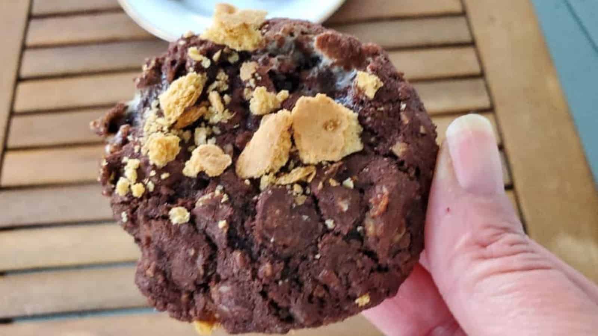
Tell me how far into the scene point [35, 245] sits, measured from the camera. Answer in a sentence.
As far as I can tell, point [35, 245] is 28.4 centimetres from the camera.
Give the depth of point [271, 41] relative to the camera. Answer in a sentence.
From where the picture was taken, point [271, 41] is about 21.2 centimetres away.
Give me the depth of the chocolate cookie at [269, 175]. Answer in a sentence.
The range from the camera to the chocolate cookie at [269, 175] is 19.8 centimetres.
